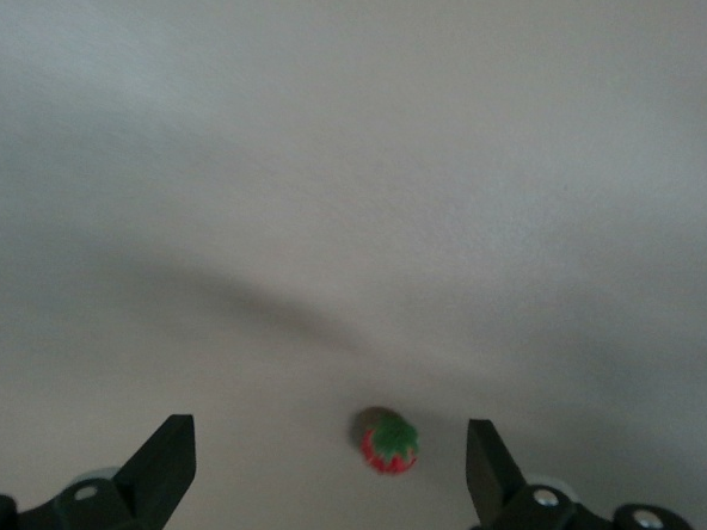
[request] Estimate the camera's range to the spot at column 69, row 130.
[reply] around 240 mm
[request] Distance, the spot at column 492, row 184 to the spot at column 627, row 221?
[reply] around 79 mm
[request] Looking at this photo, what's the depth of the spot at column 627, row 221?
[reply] around 251 mm
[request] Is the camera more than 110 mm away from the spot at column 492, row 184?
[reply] yes
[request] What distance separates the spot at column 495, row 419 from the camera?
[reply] around 265 mm
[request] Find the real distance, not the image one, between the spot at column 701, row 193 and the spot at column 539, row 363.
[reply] around 129 mm
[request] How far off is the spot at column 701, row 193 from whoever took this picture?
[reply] around 250 mm
